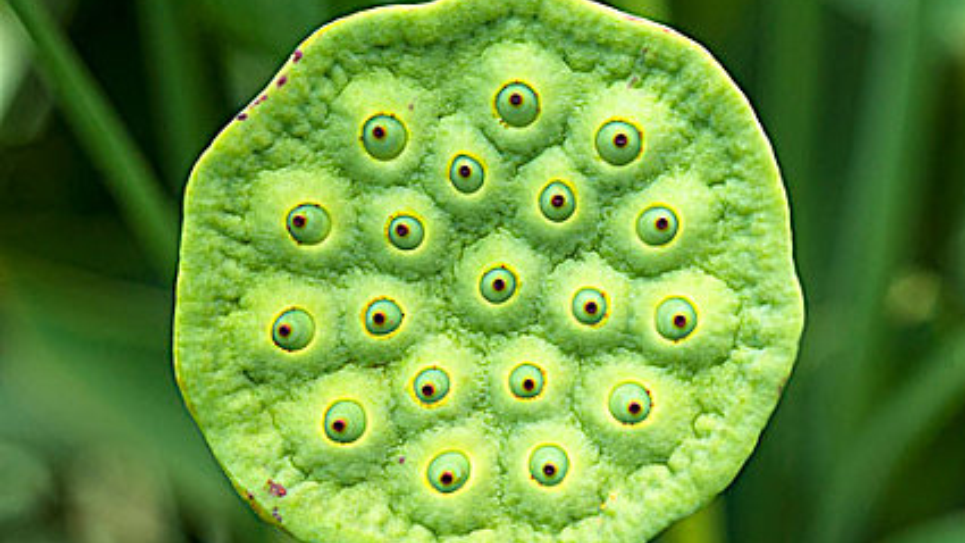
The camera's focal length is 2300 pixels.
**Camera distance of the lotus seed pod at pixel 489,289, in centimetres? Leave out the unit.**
35.4

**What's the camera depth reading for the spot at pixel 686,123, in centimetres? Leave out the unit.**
34.7

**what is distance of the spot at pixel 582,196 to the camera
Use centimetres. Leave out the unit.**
35.4

